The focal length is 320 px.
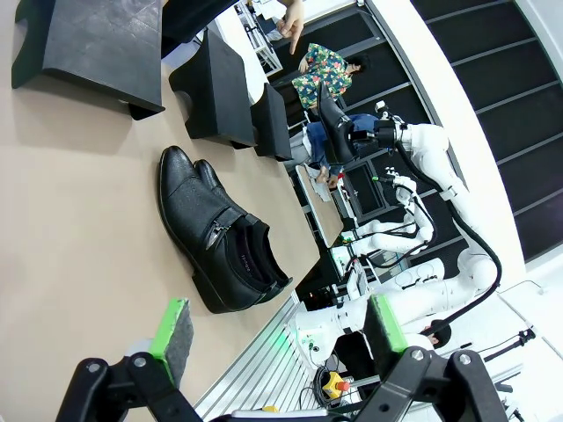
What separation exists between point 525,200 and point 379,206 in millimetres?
2315

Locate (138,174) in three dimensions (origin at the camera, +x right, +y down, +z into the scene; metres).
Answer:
(-0.203, -0.065, 0.443)

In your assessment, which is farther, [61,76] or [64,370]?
[61,76]

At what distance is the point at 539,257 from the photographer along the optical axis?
3683mm

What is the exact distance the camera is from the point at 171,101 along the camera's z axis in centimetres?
60.4

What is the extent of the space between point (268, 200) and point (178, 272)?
57.1cm

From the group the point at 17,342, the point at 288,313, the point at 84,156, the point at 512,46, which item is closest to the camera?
the point at 17,342

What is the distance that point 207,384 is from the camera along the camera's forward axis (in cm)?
38.7

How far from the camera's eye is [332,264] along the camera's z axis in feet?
7.10

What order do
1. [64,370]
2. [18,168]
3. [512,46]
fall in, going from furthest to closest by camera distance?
[512,46] → [18,168] → [64,370]

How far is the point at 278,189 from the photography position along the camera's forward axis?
1103 millimetres

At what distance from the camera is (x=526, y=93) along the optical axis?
340.9 cm

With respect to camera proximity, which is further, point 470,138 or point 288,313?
point 470,138

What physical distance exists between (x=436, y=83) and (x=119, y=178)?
4637 millimetres

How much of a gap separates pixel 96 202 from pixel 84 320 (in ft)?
0.47

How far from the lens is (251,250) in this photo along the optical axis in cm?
49.5

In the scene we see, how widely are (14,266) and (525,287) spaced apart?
5204mm

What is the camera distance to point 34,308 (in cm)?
21.2

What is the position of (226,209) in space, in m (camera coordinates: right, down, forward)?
(-0.071, -0.012, 0.464)

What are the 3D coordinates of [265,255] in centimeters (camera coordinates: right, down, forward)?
(-1.6, 6.1, 52.0)

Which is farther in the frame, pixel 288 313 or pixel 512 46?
pixel 512 46

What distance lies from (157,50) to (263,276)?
395mm

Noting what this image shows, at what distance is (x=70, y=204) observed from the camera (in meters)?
0.30
